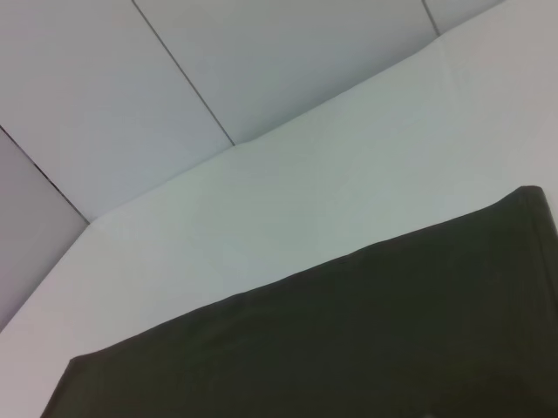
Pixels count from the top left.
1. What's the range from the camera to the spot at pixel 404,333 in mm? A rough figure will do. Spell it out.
three hundred fifty-six millimetres
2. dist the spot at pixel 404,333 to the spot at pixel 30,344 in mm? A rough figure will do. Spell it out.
six hundred twenty-four millimetres
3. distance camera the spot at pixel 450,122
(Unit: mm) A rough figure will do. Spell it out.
five hundred seventy-one millimetres
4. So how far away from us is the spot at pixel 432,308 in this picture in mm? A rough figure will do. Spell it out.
three hundred sixty millimetres
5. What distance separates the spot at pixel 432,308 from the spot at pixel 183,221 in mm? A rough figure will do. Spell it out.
five hundred thirty millimetres
